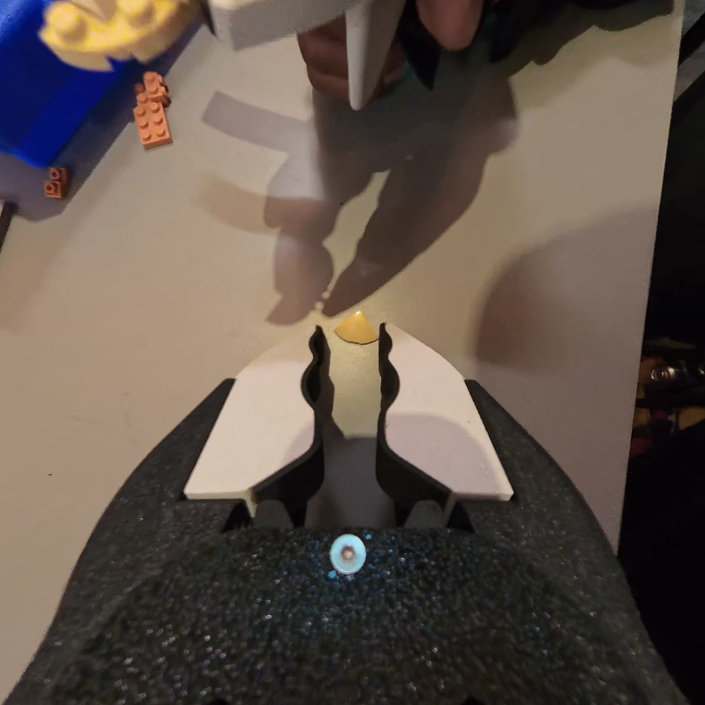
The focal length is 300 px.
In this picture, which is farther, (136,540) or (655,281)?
(655,281)

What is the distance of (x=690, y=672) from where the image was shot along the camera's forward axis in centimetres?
11.8

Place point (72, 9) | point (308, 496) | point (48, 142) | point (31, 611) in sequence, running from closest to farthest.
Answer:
point (72, 9), point (308, 496), point (31, 611), point (48, 142)

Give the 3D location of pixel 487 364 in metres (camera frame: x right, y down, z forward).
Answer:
(0.066, 0.006, 0.144)

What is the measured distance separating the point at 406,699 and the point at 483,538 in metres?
0.027

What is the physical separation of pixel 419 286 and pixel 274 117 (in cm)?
12.8

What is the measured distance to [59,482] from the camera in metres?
0.138

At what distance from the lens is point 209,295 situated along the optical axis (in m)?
0.152

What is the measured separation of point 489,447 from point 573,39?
0.248 metres

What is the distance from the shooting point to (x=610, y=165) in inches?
6.26

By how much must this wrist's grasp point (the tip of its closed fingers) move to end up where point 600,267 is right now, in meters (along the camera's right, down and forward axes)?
(0.127, -0.032, 0.007)

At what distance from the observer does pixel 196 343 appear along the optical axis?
0.148m

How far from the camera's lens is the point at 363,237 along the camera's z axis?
0.156 m

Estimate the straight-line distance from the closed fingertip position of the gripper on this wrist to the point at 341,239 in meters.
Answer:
0.050

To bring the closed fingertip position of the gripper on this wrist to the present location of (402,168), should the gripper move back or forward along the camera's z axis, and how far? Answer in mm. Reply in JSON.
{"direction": "forward", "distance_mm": 19}

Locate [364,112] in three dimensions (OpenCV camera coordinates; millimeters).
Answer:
(7, -136, 167)

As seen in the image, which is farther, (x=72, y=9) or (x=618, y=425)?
(x=618, y=425)

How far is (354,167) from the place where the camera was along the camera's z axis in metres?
0.162

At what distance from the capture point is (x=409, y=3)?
3.67 inches

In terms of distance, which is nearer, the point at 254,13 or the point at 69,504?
the point at 254,13

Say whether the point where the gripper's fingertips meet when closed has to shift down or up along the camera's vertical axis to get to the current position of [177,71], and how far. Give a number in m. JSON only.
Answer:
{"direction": "up", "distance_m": 0.154}

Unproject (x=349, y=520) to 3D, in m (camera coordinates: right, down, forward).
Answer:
(-0.001, 0.076, 0.133)

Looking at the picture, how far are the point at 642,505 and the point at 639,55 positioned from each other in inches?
9.63

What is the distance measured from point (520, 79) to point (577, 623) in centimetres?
24.1

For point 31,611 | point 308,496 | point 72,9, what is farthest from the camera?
point 31,611

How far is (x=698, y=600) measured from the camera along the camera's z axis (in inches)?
4.57

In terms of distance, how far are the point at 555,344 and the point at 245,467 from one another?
0.489ft
